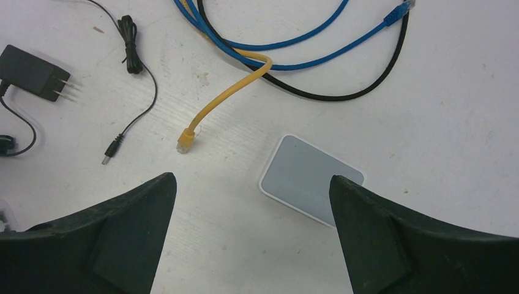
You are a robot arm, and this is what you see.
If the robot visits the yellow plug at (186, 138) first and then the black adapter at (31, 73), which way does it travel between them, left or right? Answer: left
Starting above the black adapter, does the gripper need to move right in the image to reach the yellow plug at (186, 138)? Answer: yes
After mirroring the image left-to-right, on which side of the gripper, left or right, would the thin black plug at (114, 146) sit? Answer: right
